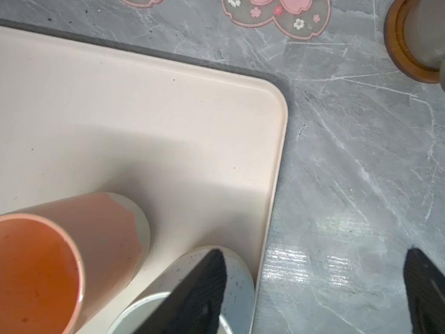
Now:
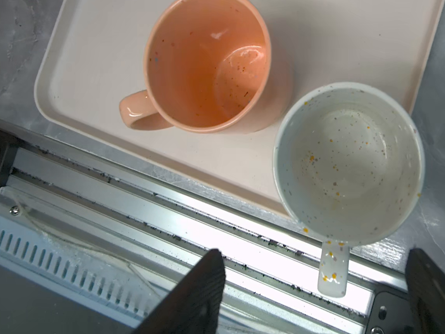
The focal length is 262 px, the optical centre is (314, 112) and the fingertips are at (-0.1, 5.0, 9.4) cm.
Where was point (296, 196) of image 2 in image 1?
out of view
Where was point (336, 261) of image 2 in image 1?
out of view
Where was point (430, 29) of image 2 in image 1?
[276, 158]
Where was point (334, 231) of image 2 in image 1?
out of view
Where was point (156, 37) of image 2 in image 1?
out of view
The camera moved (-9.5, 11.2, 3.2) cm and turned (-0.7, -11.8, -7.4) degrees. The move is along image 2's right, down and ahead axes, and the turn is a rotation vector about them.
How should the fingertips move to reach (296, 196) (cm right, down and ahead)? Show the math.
In image 1: out of view, so can't triangulate
Estimated depth ≈ 16.8 cm
Right of the camera ≈ -1.2 cm
Down from the camera ≈ 5.0 cm
Offset = (right, down, depth) - fingertips = (-1.2, 5.0, 16.8) - (-0.1, 5.0, 9.4) = (-1.1, 0.0, 7.4) cm
Between the fingers? no
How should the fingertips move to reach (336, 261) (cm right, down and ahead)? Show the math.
In image 1: out of view, so can't triangulate
Estimated depth ≈ 15.7 cm
Right of the camera ≈ 1.3 cm
Down from the camera ≈ 8.3 cm
Offset = (right, down, depth) - fingertips = (1.3, 8.3, 15.7) - (-0.1, 5.0, 9.4) = (1.4, 3.3, 6.3) cm
Between the fingers? no
